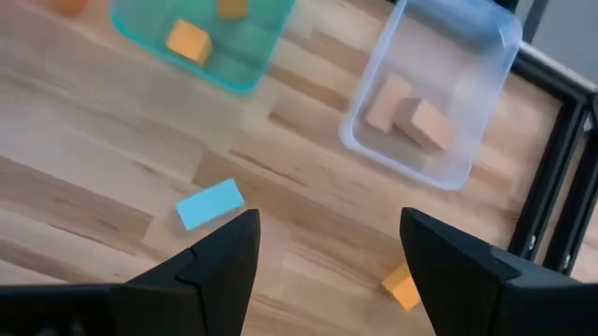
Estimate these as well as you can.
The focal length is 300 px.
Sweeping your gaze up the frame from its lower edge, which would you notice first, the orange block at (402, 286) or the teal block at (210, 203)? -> the orange block
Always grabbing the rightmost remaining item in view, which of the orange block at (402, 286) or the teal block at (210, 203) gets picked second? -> the teal block
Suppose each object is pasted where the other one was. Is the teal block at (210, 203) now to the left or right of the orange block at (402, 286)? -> right
